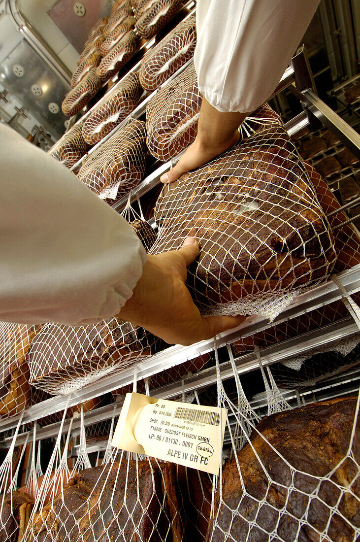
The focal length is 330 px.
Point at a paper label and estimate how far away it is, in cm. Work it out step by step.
Location: (172, 431)
Endpoints: (119, 419), (222, 443)
Apparent span = sqrt((222 - 119)**2 + (443 - 419)**2) = 106 px
Physical span ~ 11.4 cm
Depth = focal length * physical span / apparent span = 330 * 11.4 / 106 = 35.5 cm
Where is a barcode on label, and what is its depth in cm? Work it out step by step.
Location: (197, 416)
Endpoints: (175, 412), (219, 419)
Apparent span = sqrt((219 - 175)**2 + (419 - 412)**2) = 45 px
Physical span ~ 4.8 cm
Depth = focal length * physical span / apparent span = 330 * 4.8 / 45 = 35.2 cm
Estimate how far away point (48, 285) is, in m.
0.22
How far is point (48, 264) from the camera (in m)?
0.22
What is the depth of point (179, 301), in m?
0.32
